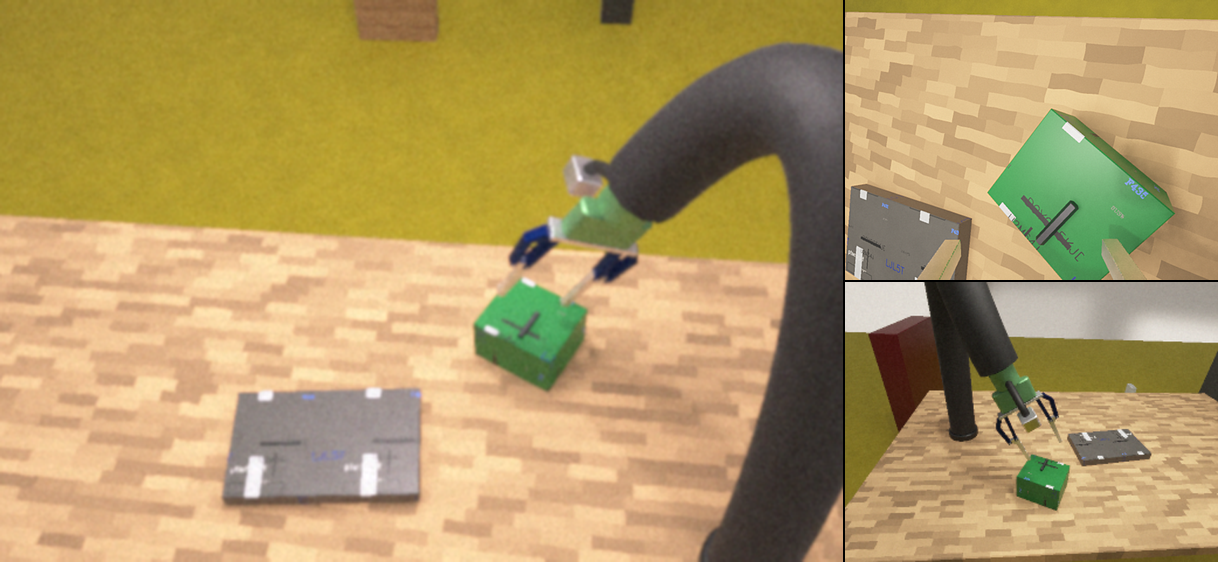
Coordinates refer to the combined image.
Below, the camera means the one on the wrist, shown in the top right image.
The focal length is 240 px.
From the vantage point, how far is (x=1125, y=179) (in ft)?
0.480

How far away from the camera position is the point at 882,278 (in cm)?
31.5

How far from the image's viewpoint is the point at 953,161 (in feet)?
0.958

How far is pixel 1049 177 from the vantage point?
16.8cm

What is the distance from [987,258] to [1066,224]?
15.1 cm

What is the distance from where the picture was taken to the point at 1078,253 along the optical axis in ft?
0.521

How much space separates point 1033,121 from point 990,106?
57 millimetres

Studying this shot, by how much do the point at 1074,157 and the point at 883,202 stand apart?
11.15 inches

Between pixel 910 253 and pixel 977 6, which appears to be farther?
pixel 977 6

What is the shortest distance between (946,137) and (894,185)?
0.402 feet

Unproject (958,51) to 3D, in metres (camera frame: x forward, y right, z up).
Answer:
(0.289, -0.089, 0.108)

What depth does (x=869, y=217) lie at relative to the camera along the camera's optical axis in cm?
32.9

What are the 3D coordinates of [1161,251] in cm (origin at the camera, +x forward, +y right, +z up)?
(19.4, 10.7, -9.2)

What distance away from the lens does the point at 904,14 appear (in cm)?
33.3

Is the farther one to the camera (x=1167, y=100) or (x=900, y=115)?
(x=900, y=115)

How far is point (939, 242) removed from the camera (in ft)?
0.889

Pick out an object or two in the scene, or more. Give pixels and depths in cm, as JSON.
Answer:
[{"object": "box", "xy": [1085, 182], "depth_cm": 15.7}]
